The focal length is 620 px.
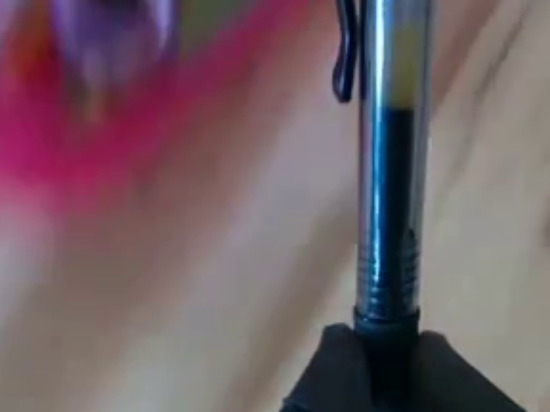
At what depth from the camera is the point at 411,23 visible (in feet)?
0.283

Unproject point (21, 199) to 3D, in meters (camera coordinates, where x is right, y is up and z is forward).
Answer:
(-0.073, 0.001, 0.189)

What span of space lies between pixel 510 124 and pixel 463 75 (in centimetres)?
2.4

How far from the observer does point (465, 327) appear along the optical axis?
201 mm

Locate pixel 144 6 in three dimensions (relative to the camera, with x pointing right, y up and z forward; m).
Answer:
(-0.038, 0.059, 0.195)

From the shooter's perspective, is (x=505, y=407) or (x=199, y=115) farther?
(x=199, y=115)

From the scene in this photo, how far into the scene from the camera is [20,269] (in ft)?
0.611

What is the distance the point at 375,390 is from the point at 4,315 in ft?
0.456

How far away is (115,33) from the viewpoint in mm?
194

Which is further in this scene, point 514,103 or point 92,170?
point 514,103

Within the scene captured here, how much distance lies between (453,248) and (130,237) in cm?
10.4

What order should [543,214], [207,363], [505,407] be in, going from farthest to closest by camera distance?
[543,214] > [207,363] > [505,407]

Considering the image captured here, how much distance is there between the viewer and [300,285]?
0.196 metres

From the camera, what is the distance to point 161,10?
0.642 feet

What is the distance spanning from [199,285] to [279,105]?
2.45 inches

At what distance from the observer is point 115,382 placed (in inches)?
7.29

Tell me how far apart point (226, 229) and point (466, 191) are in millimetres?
82

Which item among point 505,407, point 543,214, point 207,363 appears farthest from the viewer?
point 543,214

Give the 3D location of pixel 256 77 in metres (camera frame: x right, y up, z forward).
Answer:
(-0.005, 0.041, 0.202)

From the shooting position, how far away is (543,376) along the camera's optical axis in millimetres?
203

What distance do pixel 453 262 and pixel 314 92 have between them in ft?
0.239

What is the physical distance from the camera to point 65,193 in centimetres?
19.0
